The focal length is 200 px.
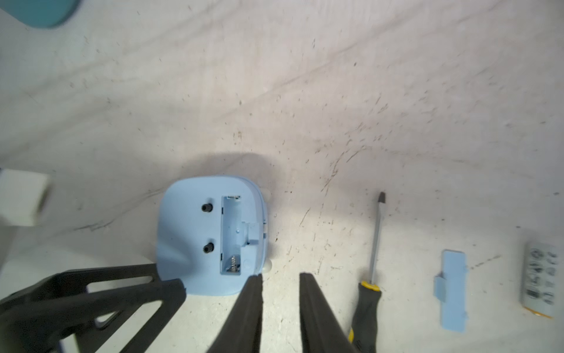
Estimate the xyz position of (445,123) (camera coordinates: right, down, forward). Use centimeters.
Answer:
(15.4, -4.2, 18.2)

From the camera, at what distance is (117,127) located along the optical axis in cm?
23.5

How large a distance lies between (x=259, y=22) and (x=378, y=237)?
9.63 inches

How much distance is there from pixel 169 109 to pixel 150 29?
0.107m

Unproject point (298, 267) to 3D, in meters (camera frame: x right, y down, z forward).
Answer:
(0.019, 0.082, 0.184)

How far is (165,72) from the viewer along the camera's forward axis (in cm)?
23.5

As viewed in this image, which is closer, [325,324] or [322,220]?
[325,324]

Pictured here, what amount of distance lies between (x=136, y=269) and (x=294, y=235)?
149 mm

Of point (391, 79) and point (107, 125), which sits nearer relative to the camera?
point (391, 79)

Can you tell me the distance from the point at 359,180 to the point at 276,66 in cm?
14.1

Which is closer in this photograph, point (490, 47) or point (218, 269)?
point (218, 269)

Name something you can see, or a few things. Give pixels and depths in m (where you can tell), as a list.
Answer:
- screwdriver (371,275): 0.173 m
- loose blue cover (452,290): 0.164 m
- battery (540,281)

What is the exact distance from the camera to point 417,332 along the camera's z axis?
0.537 feet

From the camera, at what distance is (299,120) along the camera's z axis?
0.665ft

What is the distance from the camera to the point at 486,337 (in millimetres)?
156

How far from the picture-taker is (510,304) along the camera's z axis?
6.17 inches

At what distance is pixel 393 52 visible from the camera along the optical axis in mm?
198

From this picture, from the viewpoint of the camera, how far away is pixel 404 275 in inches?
6.71
